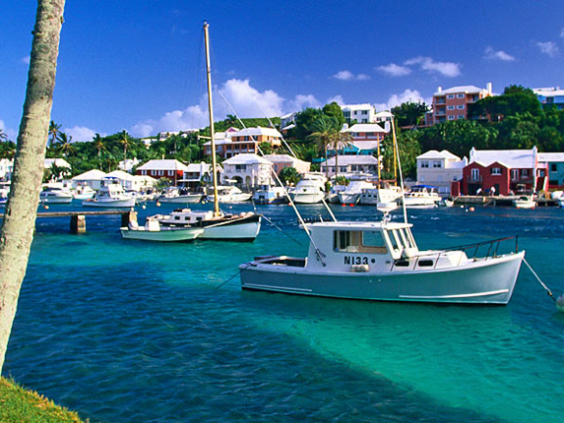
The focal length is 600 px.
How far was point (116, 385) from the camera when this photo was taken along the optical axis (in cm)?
1230

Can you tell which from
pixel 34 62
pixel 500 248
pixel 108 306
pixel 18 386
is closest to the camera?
pixel 34 62

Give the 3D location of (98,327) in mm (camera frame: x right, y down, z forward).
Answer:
(-5303, 3346, 17305)

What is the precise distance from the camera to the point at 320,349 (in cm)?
1540

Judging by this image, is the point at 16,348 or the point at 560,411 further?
the point at 16,348

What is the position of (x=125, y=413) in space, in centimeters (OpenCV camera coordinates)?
(-282, 364, 1078)

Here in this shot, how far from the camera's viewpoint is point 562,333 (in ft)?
57.1

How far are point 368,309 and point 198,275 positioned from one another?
10.0 meters

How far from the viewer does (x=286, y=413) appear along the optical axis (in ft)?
36.1

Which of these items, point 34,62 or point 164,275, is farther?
point 164,275

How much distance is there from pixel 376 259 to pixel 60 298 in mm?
11244

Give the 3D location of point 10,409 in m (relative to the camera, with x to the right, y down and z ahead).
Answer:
(-3.89, 2.83, 8.51)

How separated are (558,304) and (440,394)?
9.48 m

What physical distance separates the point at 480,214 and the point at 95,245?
4794 cm

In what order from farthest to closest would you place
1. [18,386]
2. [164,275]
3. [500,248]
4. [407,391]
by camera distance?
1. [500,248]
2. [164,275]
3. [407,391]
4. [18,386]

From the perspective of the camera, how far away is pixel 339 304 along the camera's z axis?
20502 mm

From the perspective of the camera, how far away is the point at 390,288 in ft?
65.9

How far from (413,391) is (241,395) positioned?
353 cm

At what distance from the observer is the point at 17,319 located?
1782 cm

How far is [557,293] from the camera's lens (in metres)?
23.3

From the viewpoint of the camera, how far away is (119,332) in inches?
660

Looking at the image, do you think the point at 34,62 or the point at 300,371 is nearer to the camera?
the point at 34,62

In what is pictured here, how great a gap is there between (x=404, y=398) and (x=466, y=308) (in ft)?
29.2
